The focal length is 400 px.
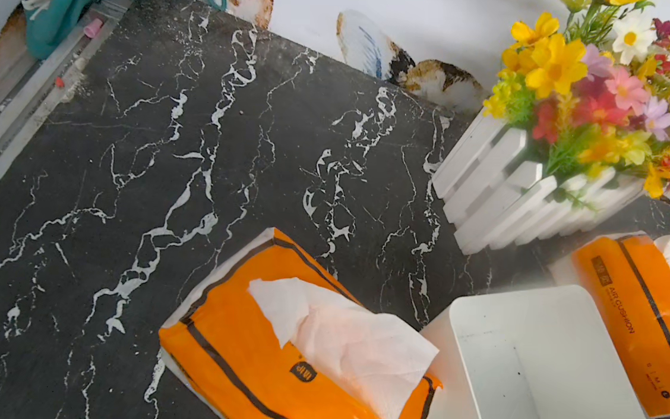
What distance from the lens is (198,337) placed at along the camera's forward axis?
0.219 metres

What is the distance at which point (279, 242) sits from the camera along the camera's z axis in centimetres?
26.5

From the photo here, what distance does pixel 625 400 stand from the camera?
0.876ft

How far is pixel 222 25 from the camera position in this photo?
459 mm

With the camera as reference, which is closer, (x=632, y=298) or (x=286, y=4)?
(x=632, y=298)

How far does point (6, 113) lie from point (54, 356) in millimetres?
206

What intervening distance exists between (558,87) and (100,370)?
32.7 cm

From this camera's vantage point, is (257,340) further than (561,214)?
No

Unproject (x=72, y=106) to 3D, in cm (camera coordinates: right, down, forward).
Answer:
(-21.1, -7.6, 35.9)

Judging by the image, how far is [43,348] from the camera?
25.9cm

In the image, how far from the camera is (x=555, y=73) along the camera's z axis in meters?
0.236

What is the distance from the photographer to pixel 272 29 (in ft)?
1.606

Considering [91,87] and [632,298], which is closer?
[632,298]

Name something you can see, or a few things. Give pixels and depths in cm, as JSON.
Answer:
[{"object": "white picket-fence flower planter", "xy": [514, 202], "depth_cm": 32.0}]

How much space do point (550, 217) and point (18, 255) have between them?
42.9cm

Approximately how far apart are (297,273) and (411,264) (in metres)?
0.146

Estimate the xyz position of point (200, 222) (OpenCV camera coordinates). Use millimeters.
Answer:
(-106, 12, 332)

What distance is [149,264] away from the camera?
0.304m
